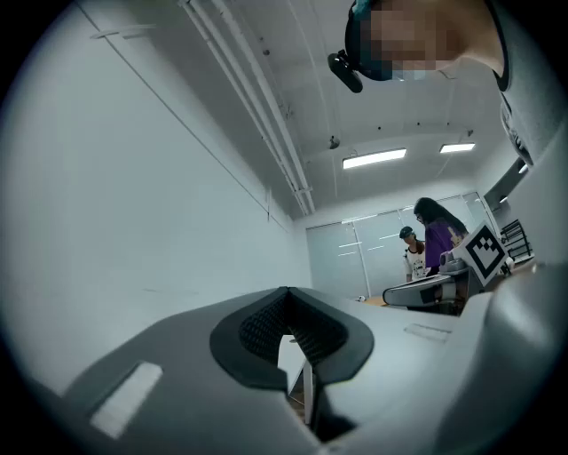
What's the depth to the spot at pixel (365, 250)? Answer in a sentence.
Answer: From where the picture was taken, the spot at pixel (365, 250) is about 8.0 ft away.
How far is it from the spot at pixel (206, 235) over to the spot at pixel (397, 270)? Answer in a sentence.
Answer: The actual distance between the spot at pixel (206, 235) and the spot at pixel (397, 270) is close to 10.0 ft.
How far away from the viewer does the spot at pixel (206, 235) sit? Answer in a sentence.
Answer: The spot at pixel (206, 235) is at a depth of 2.8 ft.
